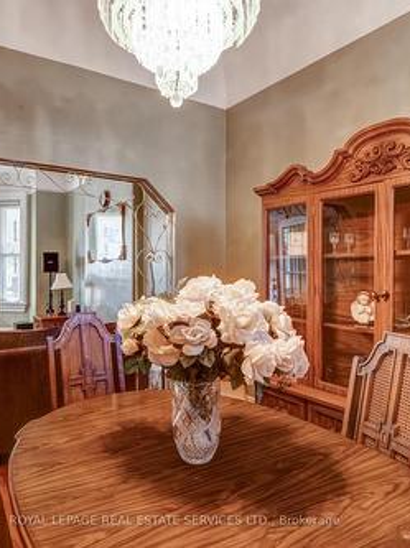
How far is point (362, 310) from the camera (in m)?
2.361
